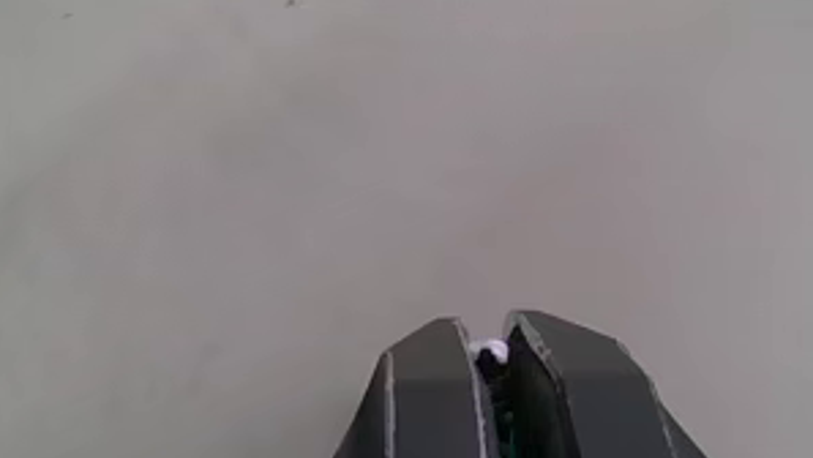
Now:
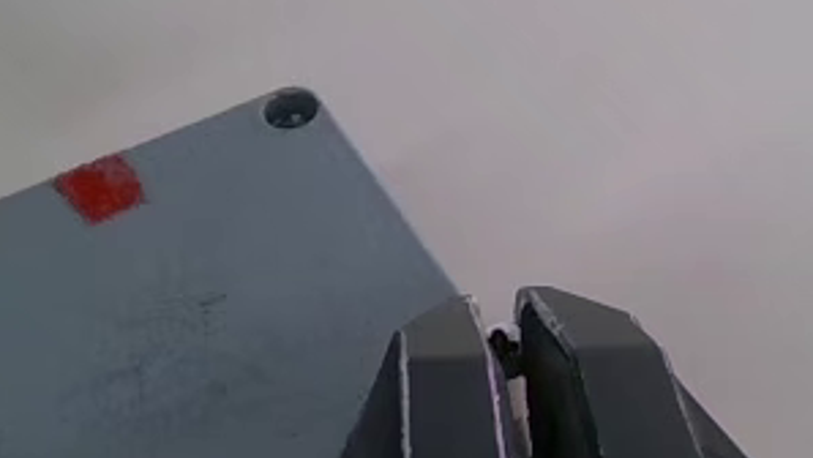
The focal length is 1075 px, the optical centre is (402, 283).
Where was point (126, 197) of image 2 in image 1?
out of view
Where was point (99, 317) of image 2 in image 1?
out of view
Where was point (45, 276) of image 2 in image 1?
out of view
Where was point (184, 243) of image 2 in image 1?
out of view
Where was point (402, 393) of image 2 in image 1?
on the gripper
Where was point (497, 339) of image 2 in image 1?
on the gripper
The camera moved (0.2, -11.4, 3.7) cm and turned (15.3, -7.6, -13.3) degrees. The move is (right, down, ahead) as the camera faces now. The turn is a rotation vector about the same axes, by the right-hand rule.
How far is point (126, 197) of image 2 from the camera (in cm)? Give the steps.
In image 1: out of view, so can't triangulate
Estimated depth ~ 14.0 cm
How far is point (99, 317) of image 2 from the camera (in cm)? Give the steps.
In image 1: out of view, so can't triangulate
Estimated depth ~ 12.9 cm
